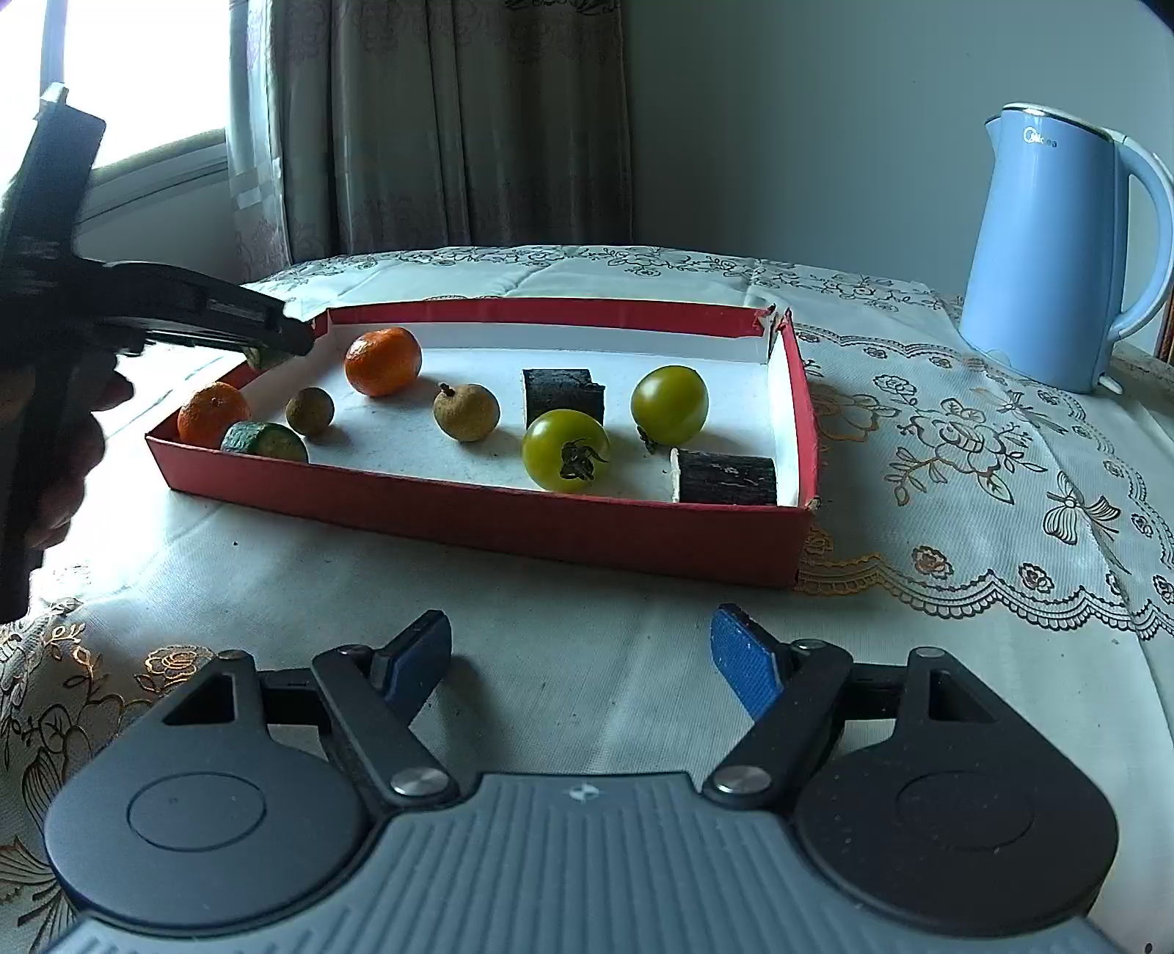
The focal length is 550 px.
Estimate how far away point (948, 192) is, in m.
0.769
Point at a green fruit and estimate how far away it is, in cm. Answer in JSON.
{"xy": [564, 445], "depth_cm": 20.5}
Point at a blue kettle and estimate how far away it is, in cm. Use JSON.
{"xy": [1041, 310], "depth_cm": 30.5}
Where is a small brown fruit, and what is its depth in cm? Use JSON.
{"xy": [467, 412], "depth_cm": 24.4}
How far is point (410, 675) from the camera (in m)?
0.103
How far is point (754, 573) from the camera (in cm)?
17.4
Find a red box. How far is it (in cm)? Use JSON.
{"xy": [731, 544], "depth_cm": 16.7}
